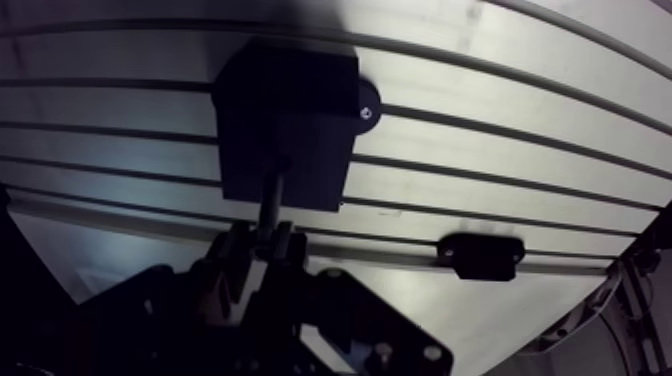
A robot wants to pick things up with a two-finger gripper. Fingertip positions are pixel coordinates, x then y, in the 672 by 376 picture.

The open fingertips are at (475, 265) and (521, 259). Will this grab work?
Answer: No

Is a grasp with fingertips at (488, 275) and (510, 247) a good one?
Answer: Yes

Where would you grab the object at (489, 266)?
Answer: [[445, 269], [520, 261]]

